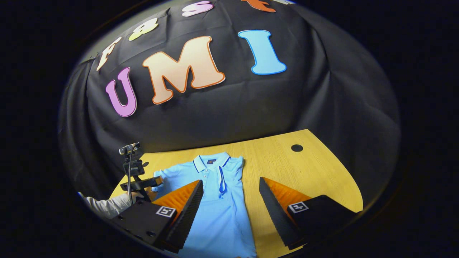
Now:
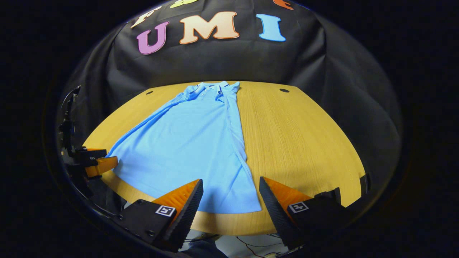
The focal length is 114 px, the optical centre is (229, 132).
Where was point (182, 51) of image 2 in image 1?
[161, 114]
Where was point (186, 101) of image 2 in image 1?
hidden
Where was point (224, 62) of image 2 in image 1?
[217, 123]
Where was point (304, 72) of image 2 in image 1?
[314, 106]
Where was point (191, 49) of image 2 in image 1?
[171, 111]
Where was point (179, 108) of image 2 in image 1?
hidden
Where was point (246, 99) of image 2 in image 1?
[256, 190]
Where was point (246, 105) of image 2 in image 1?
[257, 204]
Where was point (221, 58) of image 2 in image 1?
[212, 119]
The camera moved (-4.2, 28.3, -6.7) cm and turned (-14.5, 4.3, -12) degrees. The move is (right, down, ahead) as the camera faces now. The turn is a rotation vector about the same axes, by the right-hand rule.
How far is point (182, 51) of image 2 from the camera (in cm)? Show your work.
In image 1: (161, 114)
Lens distortion: too large to triangulate
Estimated depth ≈ 49.2 cm
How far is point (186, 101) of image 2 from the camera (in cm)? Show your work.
In image 1: hidden, so can't triangulate
Estimated depth ≈ 42.0 cm
